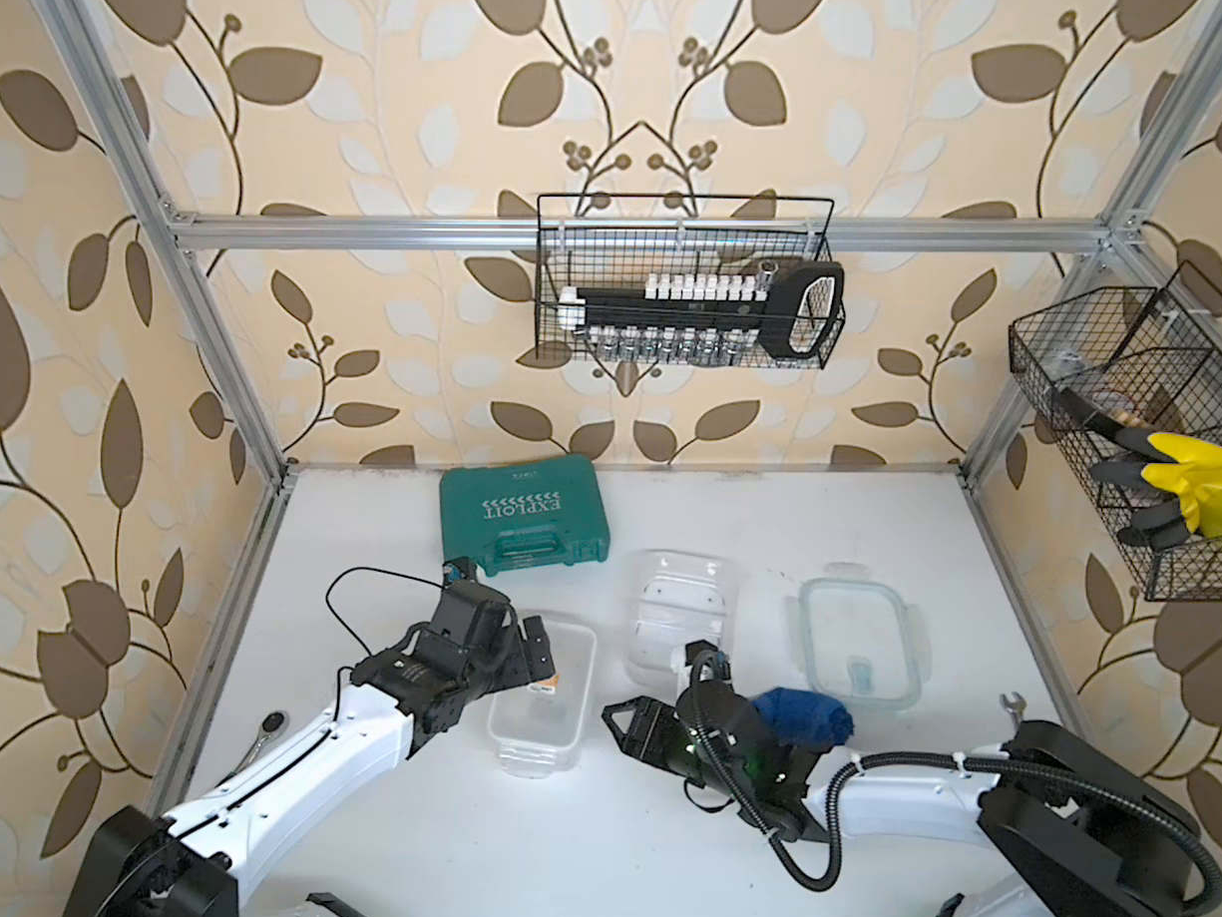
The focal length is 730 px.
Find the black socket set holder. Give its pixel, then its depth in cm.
(798, 308), 85.3 cm
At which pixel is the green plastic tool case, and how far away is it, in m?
(493, 519), 1.104 m
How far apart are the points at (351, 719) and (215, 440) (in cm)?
72.9
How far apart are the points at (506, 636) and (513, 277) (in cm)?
50.7
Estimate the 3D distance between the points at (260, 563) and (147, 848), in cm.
75.0
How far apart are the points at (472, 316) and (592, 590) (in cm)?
42.8
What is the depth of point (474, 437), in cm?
121.5
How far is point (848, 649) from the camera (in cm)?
100.1
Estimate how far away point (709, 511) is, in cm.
116.3
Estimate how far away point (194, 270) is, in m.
0.984
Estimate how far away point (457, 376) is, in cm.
112.7
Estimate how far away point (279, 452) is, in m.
1.243
